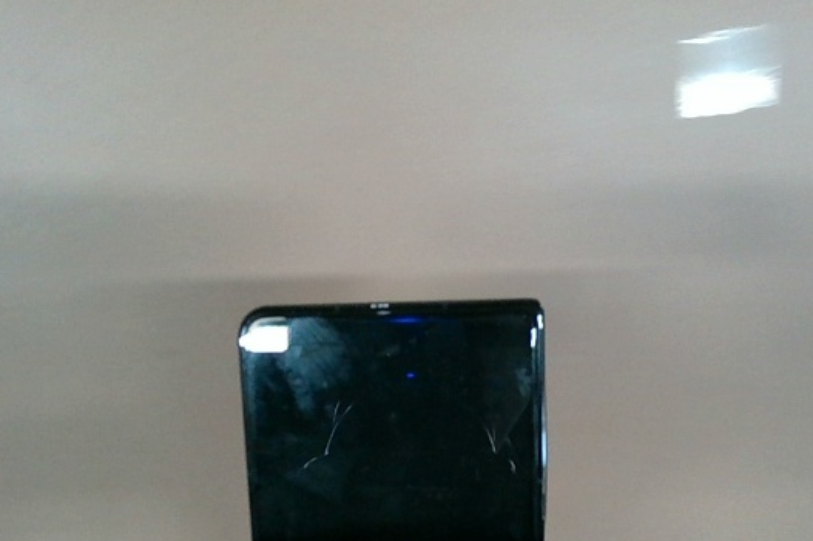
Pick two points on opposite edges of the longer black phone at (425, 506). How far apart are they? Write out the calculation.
True size ≈ 7.0 cm
Edge pixels: (250, 511), (543, 503)
Size in pixels = √((543 - 250)² + (511 - 503)²) = 293 px
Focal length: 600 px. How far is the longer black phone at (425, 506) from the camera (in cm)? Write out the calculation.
Distance from the camera = focal length × true size / size in pixels = 600 × 7.0 / 293 = 14.3 cm
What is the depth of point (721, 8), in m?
0.226
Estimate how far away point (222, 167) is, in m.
0.221
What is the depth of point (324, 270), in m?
0.237
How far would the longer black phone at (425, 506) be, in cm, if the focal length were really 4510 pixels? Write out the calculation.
Distance from the camera = focal length × true size / size in pixels = 4510 × 7.0 / 293 = 107.7 cm
